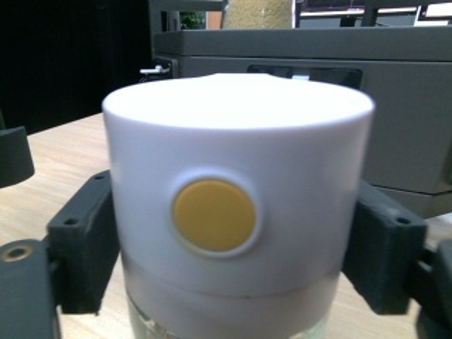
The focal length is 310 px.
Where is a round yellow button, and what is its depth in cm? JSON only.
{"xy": [212, 206], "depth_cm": 5.7}
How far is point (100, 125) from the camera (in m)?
0.60
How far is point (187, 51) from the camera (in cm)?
25.4
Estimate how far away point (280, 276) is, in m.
0.06
